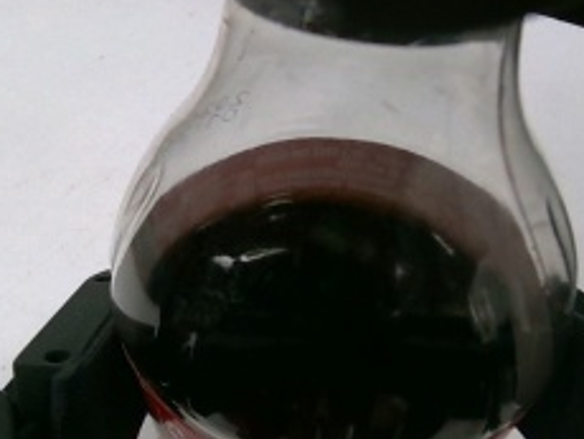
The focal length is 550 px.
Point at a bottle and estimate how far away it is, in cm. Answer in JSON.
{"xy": [344, 249], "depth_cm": 6.6}
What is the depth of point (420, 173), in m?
0.065
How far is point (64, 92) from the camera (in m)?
0.317
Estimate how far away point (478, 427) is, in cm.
7.2
